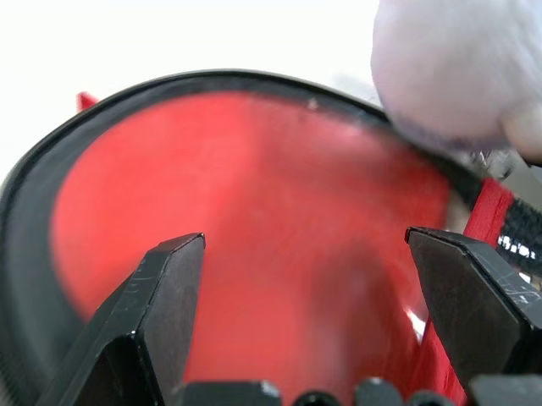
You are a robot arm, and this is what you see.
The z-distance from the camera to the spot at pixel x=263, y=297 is 11cm.
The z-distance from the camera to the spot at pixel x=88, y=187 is 13cm.
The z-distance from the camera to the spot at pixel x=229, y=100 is 19cm.
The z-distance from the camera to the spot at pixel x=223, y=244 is 12cm.
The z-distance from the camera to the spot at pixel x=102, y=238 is 12cm.
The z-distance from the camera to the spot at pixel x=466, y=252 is 8cm.
